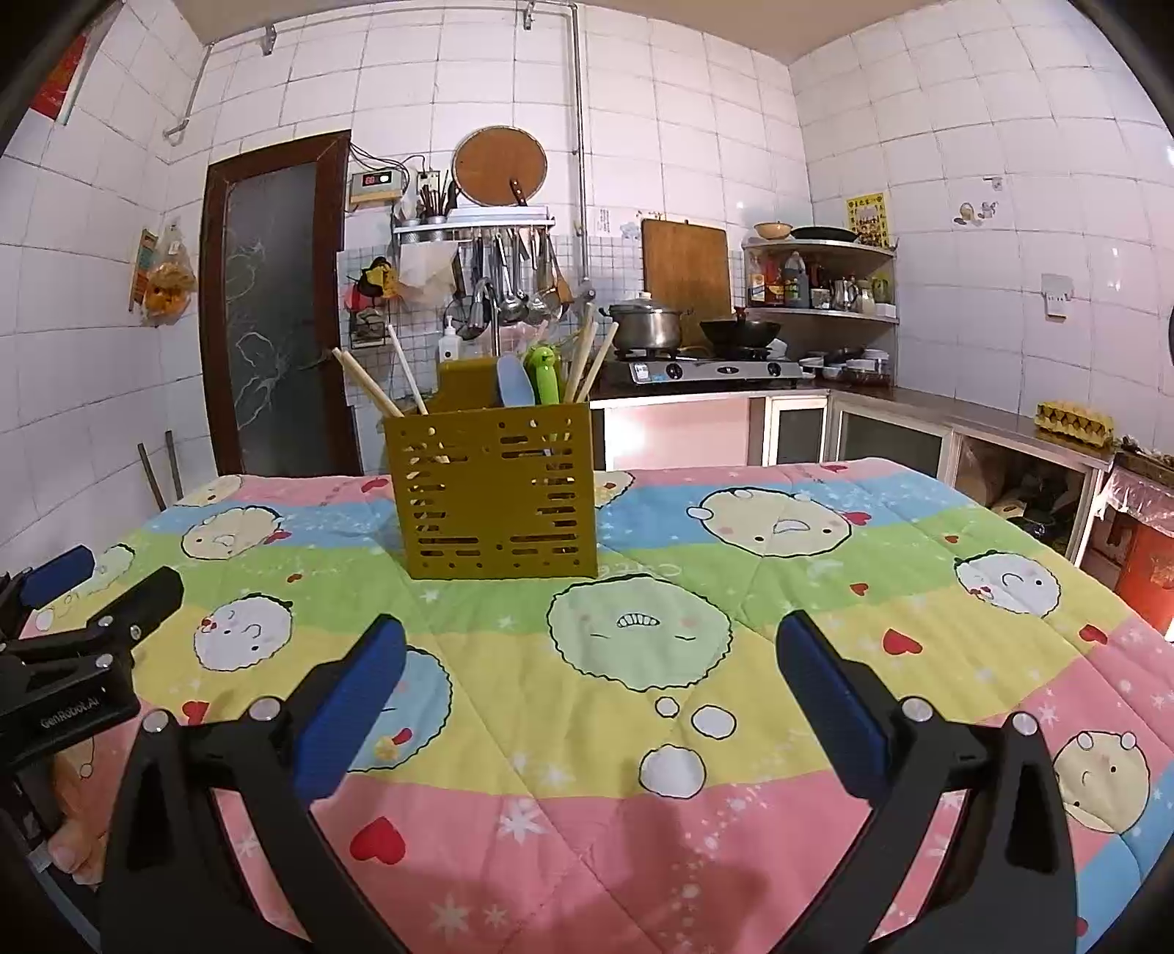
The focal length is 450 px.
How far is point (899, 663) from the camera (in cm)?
19.5
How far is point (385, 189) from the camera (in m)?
1.273
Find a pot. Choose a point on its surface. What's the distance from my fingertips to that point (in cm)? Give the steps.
Where the fingertips would meet: pixel (592, 606), depth ≈ 12.9 cm
Pot: pixel (650, 326), depth ≈ 139.5 cm
Forward = object depth - fingertip depth = 139.5 - 12.9 = 126.6 cm
Right of the fingertips ≈ 19.8 cm
Down from the fingertips ≈ -54.0 cm
Straight-line distance = sqrt(forward^2 + right^2 + down^2) = sqrt(126.6^2 + 19.8^2 + (-54.0)^2) = 139.1 cm
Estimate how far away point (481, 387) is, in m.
0.370
